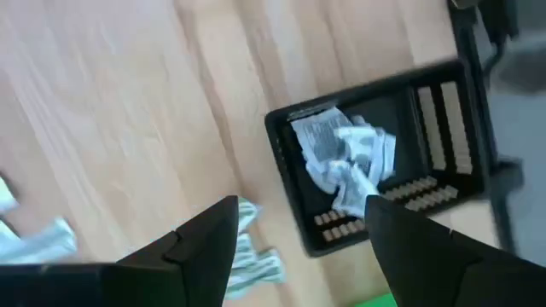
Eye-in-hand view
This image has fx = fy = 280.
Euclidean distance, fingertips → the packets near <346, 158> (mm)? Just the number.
127
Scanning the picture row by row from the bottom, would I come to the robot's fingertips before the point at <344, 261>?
no
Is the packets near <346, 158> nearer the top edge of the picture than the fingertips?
yes
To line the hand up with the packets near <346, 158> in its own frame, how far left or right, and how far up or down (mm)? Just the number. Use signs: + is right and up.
[+48, -23]
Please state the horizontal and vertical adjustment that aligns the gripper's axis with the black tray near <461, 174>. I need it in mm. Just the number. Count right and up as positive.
[+143, -35]
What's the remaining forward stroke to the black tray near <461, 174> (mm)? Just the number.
110
